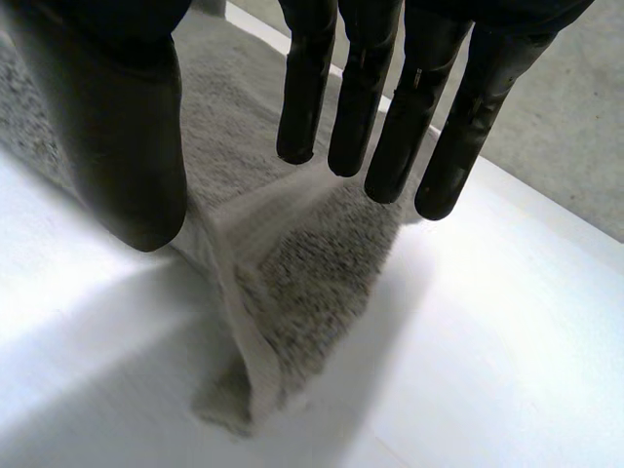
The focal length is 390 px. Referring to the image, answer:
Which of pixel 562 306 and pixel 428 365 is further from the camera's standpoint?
pixel 562 306

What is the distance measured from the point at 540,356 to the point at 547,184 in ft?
1.163

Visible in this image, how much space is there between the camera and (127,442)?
16.8cm

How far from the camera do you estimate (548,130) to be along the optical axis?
20.88 inches

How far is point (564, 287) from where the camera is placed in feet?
1.171

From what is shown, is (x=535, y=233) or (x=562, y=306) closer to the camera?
(x=562, y=306)

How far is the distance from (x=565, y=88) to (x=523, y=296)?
346 millimetres

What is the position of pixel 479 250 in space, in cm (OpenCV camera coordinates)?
(15.5, 1.8, 34.8)

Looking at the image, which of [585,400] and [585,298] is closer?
[585,400]

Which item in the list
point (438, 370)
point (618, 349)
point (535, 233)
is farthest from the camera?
point (535, 233)

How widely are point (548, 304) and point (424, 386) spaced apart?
0.558 feet

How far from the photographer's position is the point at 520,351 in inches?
11.01

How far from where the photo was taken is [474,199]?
1.428ft

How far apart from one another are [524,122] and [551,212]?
136 mm

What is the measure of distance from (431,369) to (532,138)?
1.454ft

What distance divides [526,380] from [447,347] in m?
0.062

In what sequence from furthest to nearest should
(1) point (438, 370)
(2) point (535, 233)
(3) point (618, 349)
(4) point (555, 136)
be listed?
(4) point (555, 136), (2) point (535, 233), (3) point (618, 349), (1) point (438, 370)

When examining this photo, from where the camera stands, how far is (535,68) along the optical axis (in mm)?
518

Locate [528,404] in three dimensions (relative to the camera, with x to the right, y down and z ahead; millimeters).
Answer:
(145, 114, 250)

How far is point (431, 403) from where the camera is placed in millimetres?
227

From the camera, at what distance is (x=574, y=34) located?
0.486 meters

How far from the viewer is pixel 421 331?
262 mm

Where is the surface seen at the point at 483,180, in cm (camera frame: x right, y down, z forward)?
(22.7, -6.5, 49.8)
